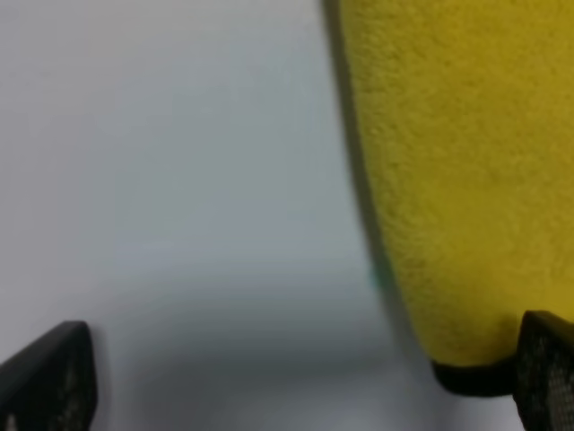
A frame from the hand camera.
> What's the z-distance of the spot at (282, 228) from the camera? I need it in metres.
0.136 m.
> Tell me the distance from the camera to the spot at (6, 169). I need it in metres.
0.123 m.
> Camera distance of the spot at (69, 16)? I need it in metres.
0.116 m.
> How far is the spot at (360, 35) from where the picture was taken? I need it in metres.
0.119 m.
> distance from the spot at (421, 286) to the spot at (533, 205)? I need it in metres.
0.034 m.
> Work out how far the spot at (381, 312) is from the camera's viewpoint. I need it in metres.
0.147 m.
